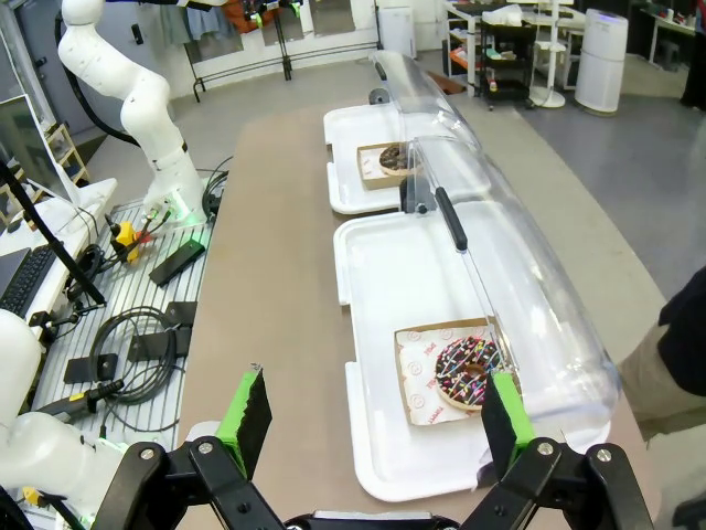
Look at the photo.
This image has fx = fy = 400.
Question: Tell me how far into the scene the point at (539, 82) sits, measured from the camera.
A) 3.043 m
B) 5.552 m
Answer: A

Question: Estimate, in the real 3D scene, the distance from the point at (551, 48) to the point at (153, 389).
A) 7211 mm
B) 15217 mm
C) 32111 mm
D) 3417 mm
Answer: D

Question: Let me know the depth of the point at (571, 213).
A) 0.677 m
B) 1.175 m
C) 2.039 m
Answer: C

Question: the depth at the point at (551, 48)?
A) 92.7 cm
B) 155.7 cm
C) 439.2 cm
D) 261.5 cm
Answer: D

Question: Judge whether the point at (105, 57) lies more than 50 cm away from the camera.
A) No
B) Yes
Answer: B

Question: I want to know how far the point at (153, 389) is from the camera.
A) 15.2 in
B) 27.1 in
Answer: B

